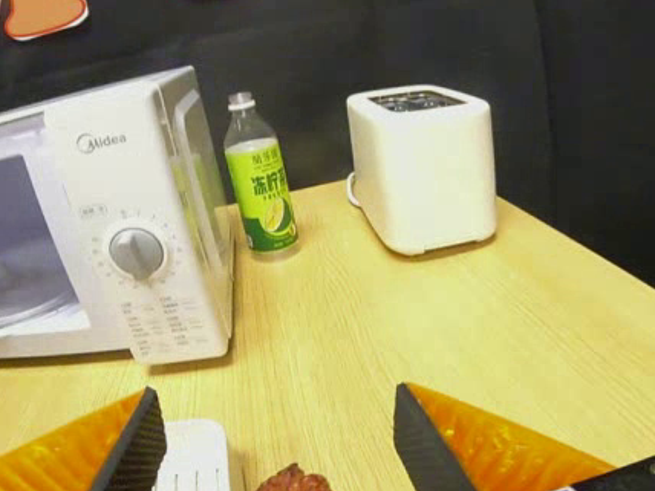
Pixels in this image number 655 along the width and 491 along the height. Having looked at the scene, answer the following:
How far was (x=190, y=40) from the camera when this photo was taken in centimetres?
67.7

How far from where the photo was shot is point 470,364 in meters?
0.339

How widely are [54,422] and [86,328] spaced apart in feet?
0.345

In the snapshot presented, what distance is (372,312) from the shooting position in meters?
0.428

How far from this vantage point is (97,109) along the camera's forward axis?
0.278 m

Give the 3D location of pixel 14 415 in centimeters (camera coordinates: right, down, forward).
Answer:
(-26.1, 18.0, 33.6)

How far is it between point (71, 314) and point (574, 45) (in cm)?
86.0

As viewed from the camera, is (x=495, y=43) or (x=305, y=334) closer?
(x=305, y=334)

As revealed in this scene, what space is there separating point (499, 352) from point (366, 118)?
0.950 ft

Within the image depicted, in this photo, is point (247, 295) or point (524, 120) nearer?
point (247, 295)

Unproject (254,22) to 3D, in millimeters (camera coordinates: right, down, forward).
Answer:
(-108, -397, 684)

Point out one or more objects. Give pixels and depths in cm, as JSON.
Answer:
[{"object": "open microwave", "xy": [80, 230], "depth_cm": 31.7}]

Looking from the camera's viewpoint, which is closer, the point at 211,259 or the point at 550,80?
the point at 211,259

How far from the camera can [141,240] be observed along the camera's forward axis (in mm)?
323

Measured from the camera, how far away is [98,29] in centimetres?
63.3

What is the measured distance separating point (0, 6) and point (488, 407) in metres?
0.882

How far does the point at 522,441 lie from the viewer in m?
0.112

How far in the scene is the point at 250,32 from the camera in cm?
69.1
